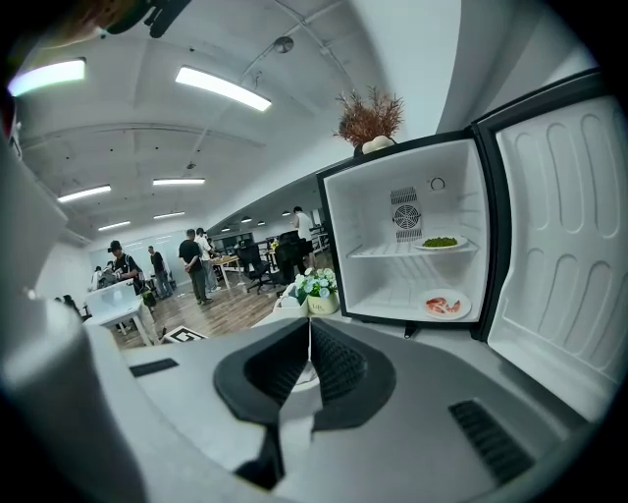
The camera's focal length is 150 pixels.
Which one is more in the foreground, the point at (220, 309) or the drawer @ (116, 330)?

I can't spot any drawer.

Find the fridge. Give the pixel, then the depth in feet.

(340, 246), 1.4 feet

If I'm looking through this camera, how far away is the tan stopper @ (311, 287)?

I can't see the tan stopper here.

